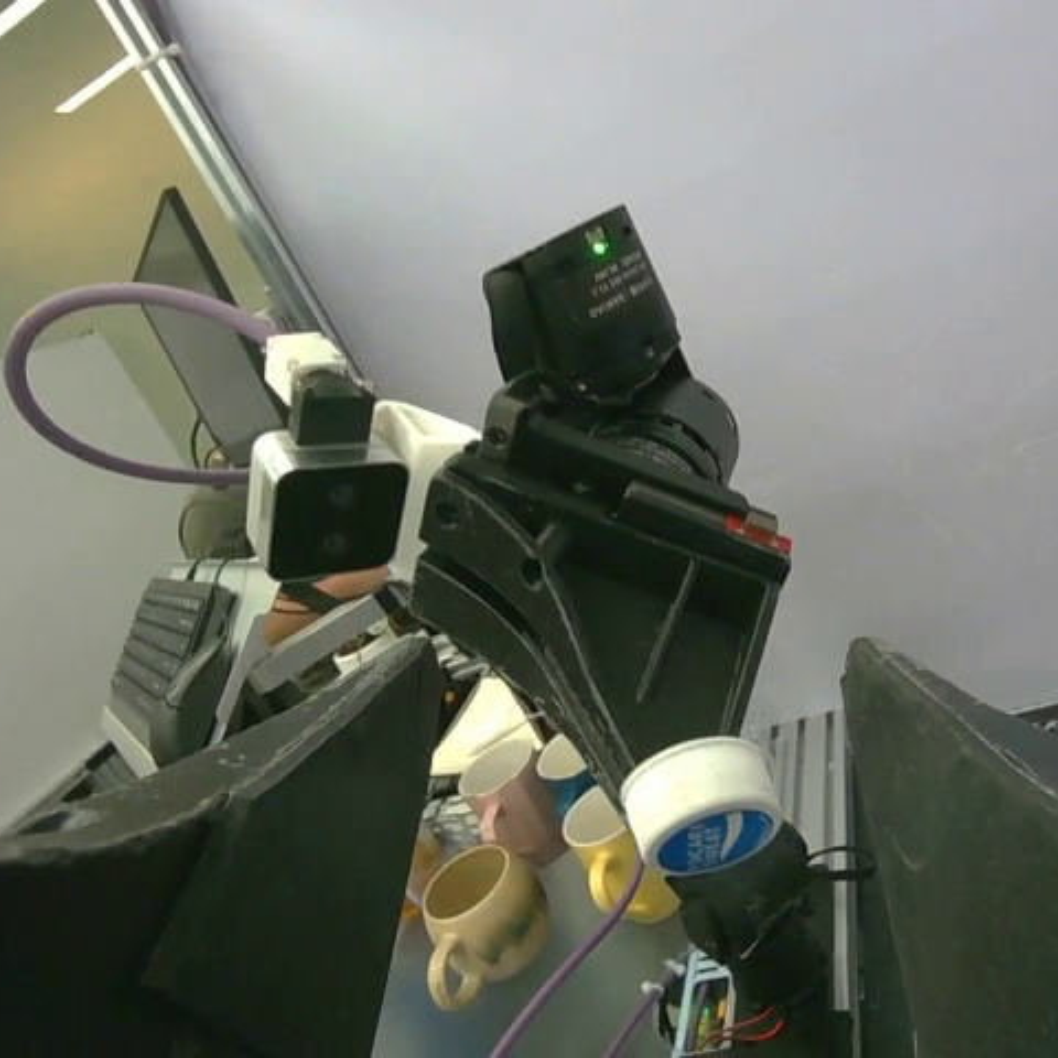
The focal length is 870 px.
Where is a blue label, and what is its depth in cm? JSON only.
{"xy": [719, 838], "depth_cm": 17.0}
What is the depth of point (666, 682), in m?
0.21
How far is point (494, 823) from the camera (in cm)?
80.5
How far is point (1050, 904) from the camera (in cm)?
7.3
